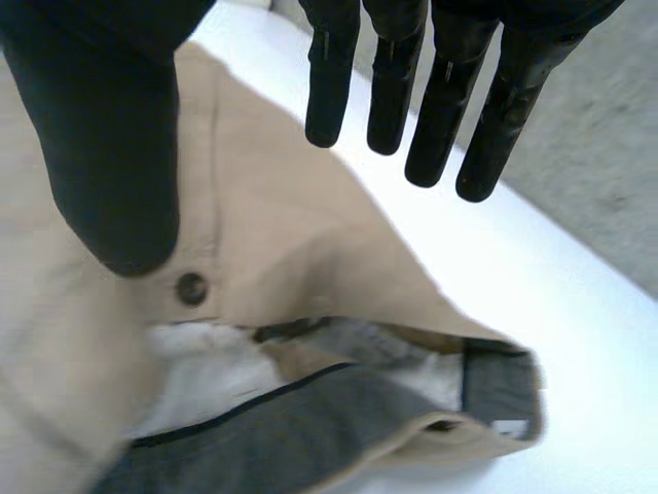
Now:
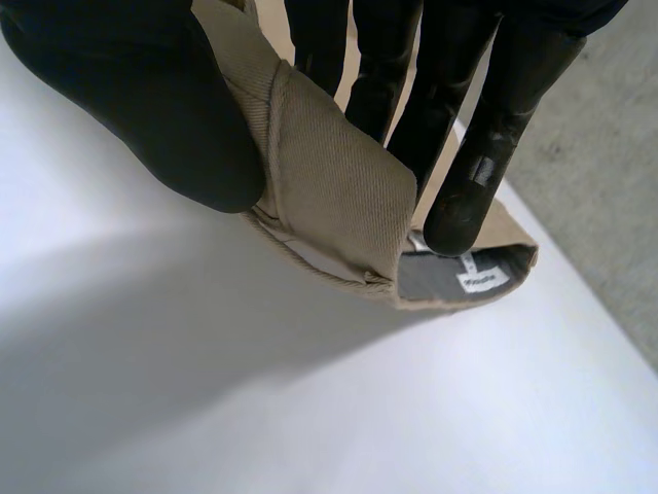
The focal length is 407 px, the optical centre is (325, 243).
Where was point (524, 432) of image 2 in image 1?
out of view
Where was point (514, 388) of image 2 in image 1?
[635, 470]
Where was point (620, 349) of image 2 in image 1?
out of view
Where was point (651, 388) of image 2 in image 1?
out of view
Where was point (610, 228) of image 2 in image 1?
out of view
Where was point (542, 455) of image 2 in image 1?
out of view
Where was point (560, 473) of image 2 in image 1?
out of view
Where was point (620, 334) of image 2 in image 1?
out of view
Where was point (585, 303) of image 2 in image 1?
out of view
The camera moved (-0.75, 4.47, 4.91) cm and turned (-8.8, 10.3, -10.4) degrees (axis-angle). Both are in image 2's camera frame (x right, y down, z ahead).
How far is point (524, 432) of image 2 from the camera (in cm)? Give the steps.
In image 1: out of view, so can't triangulate
Depth by eye ≈ 34.6 cm
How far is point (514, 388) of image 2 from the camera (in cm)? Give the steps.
In image 1: (635, 470)
Lens distortion: small
Without the rotation = (635, 470) rotated by (8.8, -10.3, 10.4) degrees = (484, 414)
Parallax in x = 484 - 514 = -30 px
Pixels from centre = 484 - 325 = 159 px
Depth = (focal length · move right - pixels from centre · move ahead) / parallax = (407 · (-0.75) - 159 · 4.91) / (-30) = (-305.25 - 780.69) / (-30) = -1085.94 / (-30) = 36.2 cm
